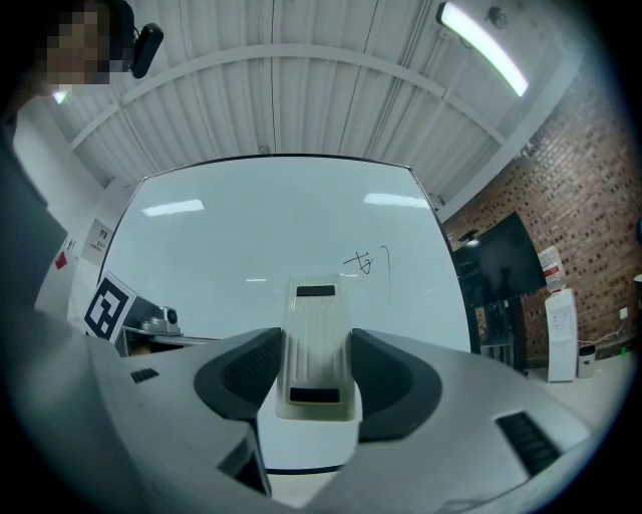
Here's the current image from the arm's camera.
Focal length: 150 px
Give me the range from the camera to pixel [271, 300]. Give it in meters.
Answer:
About 0.286 meters from the camera.
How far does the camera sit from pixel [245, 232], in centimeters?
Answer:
Depth: 33.8 centimeters.
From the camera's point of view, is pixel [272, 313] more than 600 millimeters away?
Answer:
no
